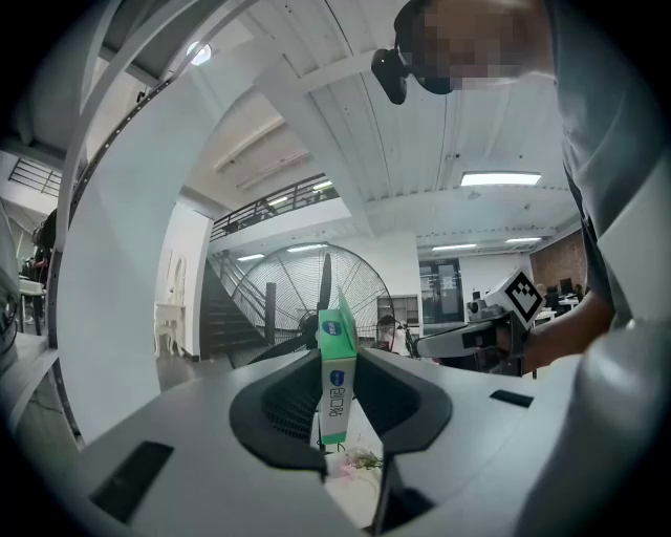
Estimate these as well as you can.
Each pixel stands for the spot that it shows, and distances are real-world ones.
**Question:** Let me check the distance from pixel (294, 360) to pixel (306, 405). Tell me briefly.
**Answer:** Around 32 mm.

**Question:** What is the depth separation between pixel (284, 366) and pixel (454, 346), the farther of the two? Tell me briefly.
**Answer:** That's about 81 mm.

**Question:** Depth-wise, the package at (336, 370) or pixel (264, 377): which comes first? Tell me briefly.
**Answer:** Pixel (264, 377) is closest.

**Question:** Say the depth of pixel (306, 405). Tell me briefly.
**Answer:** Looks like 79 mm.

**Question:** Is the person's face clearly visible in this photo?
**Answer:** No, the person's face has been blurred out with pixelation.

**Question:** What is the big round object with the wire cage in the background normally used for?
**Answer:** It looks like a large fan, which is normally used to move air and cool a space.

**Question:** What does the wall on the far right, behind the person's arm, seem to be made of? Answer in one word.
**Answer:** Brick

